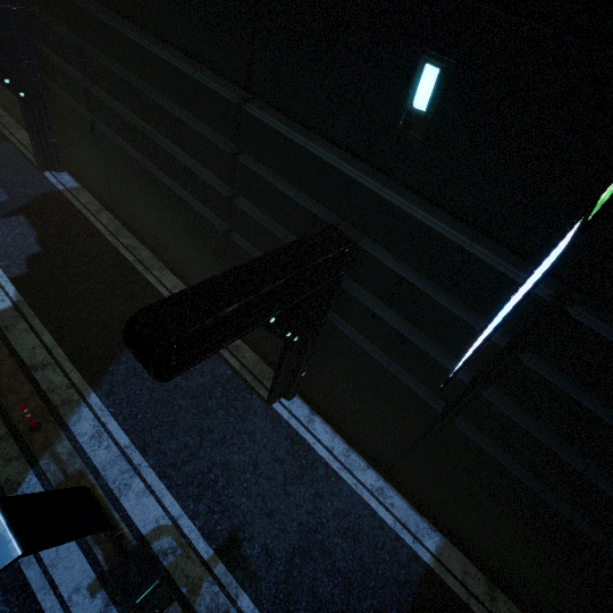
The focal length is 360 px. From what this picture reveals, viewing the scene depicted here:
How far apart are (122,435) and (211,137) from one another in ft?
21.1

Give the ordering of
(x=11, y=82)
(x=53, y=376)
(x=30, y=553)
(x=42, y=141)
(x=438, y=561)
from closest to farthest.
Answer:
(x=30, y=553) → (x=438, y=561) → (x=53, y=376) → (x=11, y=82) → (x=42, y=141)

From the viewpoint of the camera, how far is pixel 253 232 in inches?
302

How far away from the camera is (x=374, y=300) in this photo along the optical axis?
6412 mm

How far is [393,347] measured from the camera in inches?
253

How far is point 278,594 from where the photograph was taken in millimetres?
6615

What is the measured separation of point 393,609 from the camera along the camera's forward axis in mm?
6822

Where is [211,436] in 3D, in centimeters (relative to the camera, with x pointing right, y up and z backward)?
(-208, -286, -823)

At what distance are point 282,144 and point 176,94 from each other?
3.05 meters

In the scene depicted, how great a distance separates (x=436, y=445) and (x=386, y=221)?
450cm

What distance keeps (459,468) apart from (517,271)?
4254 millimetres

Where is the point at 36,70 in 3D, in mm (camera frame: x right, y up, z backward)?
(-8226, 7236, -11182)

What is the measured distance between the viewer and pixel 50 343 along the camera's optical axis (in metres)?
8.89

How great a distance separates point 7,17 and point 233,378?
38.4ft

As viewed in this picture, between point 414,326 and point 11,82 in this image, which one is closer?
point 414,326

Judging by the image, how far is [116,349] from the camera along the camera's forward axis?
30.1ft

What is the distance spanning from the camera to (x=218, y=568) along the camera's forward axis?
6685mm

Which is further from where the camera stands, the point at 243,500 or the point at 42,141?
the point at 42,141

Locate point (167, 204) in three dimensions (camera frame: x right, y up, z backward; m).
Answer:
(-3.64, 2.70, -9.61)

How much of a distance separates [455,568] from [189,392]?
6853 millimetres

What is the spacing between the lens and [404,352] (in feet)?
20.6

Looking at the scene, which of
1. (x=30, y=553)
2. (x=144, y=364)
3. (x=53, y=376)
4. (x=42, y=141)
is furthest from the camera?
(x=42, y=141)

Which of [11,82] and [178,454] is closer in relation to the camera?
[178,454]
